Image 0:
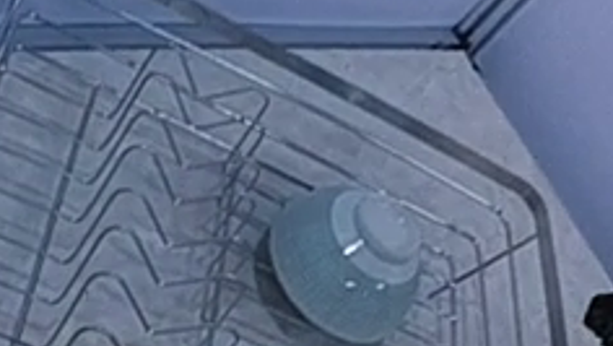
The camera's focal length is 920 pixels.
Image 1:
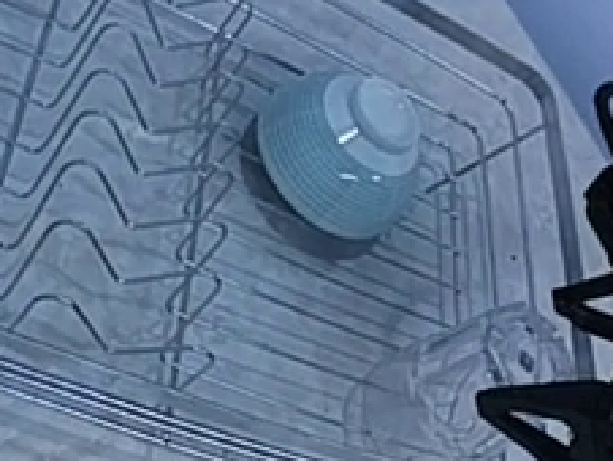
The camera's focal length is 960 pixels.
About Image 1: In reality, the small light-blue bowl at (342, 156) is nine centimetres wide.
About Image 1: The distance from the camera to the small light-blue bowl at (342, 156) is fifty-four centimetres.
